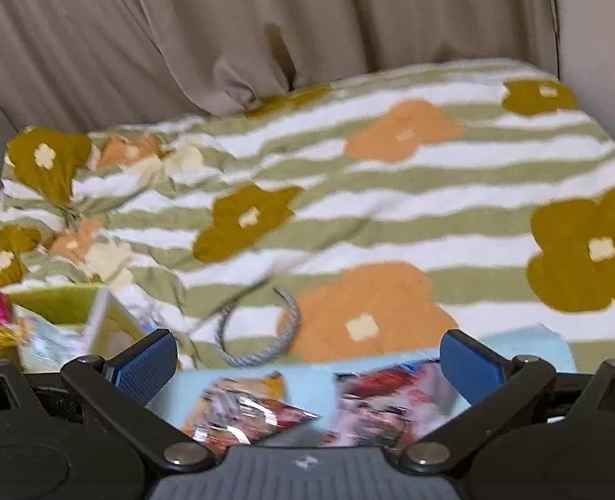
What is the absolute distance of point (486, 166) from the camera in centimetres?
76.0

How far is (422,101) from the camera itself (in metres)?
0.94

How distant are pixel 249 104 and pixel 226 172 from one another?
318 mm

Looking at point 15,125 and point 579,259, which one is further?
point 15,125

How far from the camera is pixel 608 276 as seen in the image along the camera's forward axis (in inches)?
20.15

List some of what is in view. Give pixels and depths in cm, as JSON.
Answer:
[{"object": "green storage box", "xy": [56, 303], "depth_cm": 40.0}, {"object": "light blue flowered cloth", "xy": [521, 344], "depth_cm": 34.0}, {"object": "striped flower quilt", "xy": [355, 211], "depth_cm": 77.2}]

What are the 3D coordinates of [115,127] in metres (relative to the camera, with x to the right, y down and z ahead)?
(-0.731, -0.463, 1.406)

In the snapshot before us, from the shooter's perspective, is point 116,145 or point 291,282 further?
point 116,145

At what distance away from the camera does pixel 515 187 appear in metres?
0.70

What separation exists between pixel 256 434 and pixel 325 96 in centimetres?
101.5

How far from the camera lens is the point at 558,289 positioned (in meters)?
0.54

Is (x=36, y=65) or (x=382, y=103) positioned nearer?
(x=382, y=103)

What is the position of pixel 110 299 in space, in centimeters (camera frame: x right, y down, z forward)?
(-18.4, 4.7, 35.4)

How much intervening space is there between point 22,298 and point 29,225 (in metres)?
0.82

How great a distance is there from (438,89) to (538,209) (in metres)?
0.47

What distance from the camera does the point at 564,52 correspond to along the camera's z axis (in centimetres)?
99.9

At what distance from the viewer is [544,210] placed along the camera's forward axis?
0.64 meters

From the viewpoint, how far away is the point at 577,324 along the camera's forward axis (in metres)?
0.49
